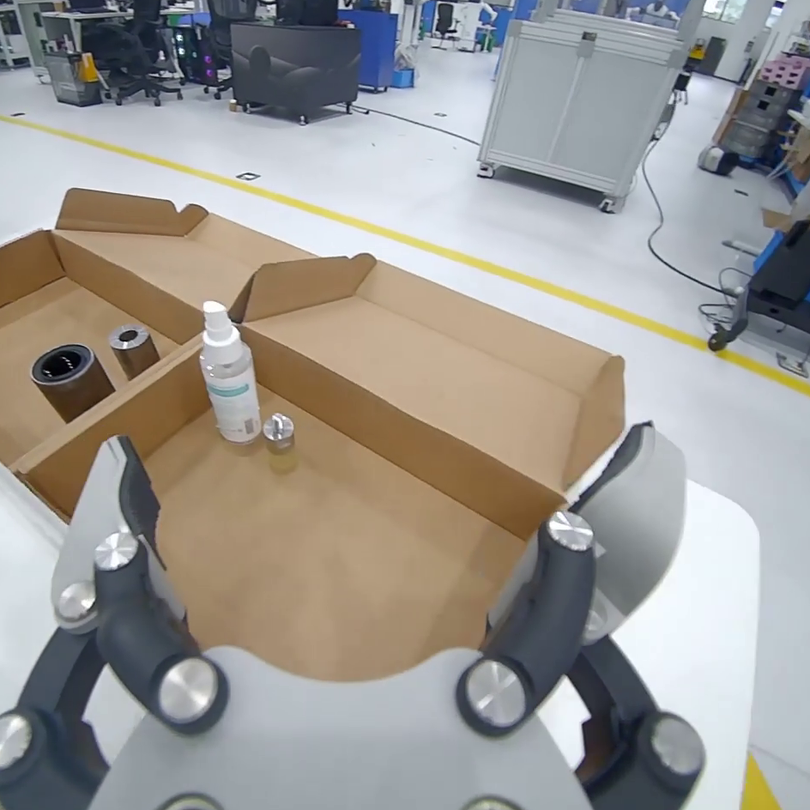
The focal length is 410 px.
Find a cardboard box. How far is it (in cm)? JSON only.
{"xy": [445, 418], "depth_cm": 33.5}
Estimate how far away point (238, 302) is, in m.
0.395
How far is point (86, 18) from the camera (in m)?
3.405
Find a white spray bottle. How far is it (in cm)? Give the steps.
Location: (224, 359)
Endpoints: (204, 376), (253, 368)
Size in pixels = sqrt((253 - 204)^2 + (376 - 368)^2) = 50 px
Real size: about 3.8 cm
Depth = focal length * real size / size in pixels = 410 * 3.8 / 50 = 31.2 cm
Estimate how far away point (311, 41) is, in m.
3.114
